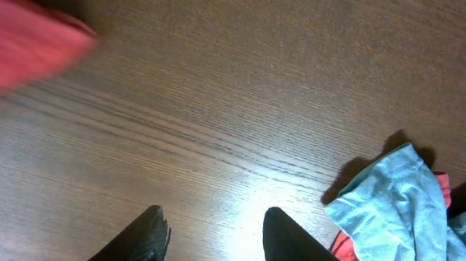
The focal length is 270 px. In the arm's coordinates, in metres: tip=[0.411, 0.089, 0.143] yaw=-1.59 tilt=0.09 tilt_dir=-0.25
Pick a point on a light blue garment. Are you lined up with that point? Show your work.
Light blue garment: pixel (387, 212)
Where the gripper would land: (211, 104)
Error right in the image ≈ 0.162 m
Error up in the image ≈ -0.094 m
Image right, in the arm's axes = (cos(yaw), sin(yaw)) = (cos(-1.59), sin(-1.59)) = (-0.019, -1.000)
Image up, in the arm's axes = (-sin(yaw), cos(yaw)) = (1.000, -0.019)
Move = error right · image right + error up · image up = 0.162 · (-0.019, -1.000) + (-0.094) · (1.000, -0.019) = (-0.097, -0.160) m
Target = tip + move = (0.411, 0.089) + (-0.097, -0.160) = (0.314, -0.071) m
Distance to move = √((-0.097)² + (-0.160)²) = 0.187 m
Lined up (within 0.02 m)? 0.187 ≥ 0.02, so no
